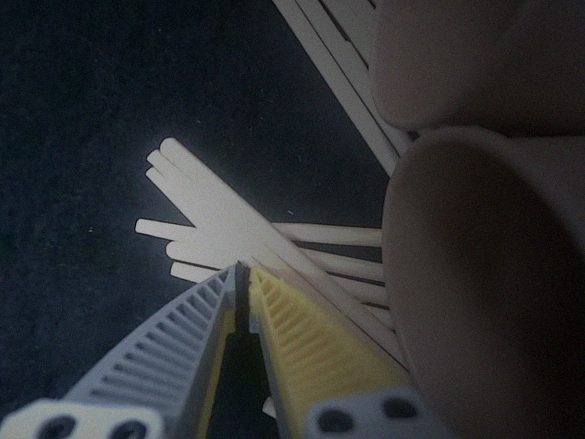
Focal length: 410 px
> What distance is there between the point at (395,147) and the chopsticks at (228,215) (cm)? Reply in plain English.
The distance separating the point at (395,147) and the chopsticks at (228,215) is roughly 6.5 cm.
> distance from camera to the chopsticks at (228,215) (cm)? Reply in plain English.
The estimated depth of the chopsticks at (228,215) from the camera is 15.2 cm.
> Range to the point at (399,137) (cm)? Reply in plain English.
The point at (399,137) has a depth from the camera of 14.6 cm.
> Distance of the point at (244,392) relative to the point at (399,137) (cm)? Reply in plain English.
From the point at (399,137) to the point at (244,392) it is 10.7 cm.
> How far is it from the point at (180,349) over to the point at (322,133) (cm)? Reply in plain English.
Measured point to point, the point at (180,349) and the point at (322,133) are 9.3 cm apart.
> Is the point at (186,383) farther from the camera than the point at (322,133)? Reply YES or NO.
NO
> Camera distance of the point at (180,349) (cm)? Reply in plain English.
From the viewpoint of this photo, the point at (180,349) is 9.4 cm away.
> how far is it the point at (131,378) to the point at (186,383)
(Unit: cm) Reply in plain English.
Measured point to point, the point at (131,378) and the point at (186,383) are 1.1 cm apart.
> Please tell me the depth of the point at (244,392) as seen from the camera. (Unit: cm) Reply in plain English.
The point at (244,392) sits 15.0 cm from the camera.
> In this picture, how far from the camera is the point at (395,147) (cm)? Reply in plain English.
Relative to the camera, the point at (395,147) sits at a depth of 14.6 cm.
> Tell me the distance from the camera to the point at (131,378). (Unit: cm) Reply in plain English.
The photo places the point at (131,378) at a depth of 8.5 cm.
